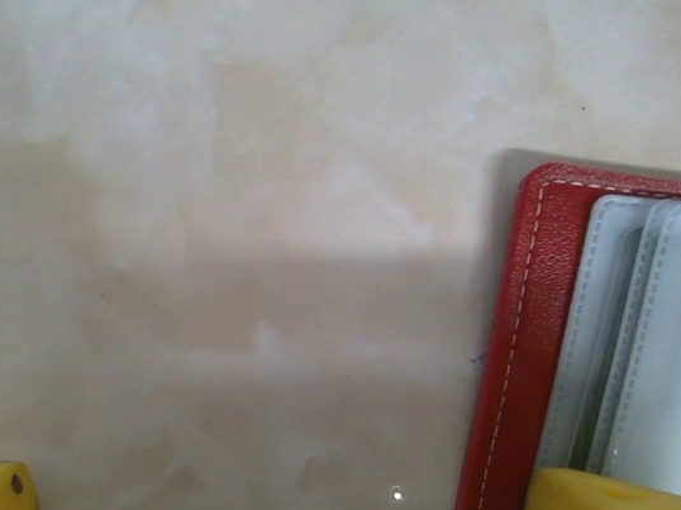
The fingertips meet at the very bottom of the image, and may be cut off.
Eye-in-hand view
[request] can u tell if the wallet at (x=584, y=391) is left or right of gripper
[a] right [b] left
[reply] [a]
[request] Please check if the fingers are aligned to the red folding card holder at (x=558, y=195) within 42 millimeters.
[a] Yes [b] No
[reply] [b]
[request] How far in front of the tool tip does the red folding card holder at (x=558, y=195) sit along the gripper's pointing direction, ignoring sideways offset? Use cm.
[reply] 2.1 centimeters
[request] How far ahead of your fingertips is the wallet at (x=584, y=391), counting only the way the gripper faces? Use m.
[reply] 0.005 meters
